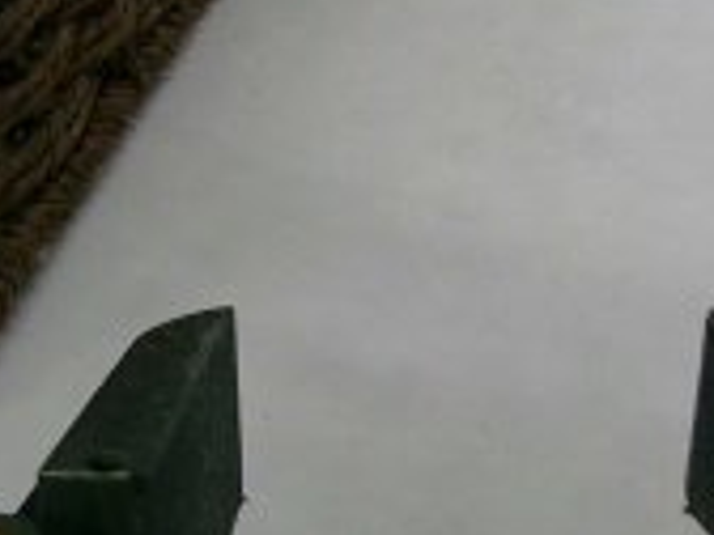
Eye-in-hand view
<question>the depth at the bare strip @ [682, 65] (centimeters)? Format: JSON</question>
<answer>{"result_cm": 20.1}</answer>
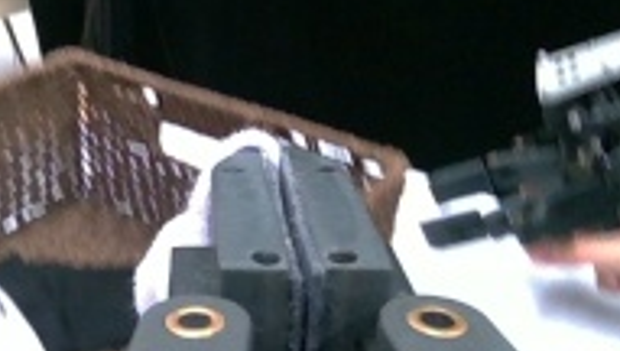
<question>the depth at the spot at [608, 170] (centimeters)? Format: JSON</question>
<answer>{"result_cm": 42.8}</answer>
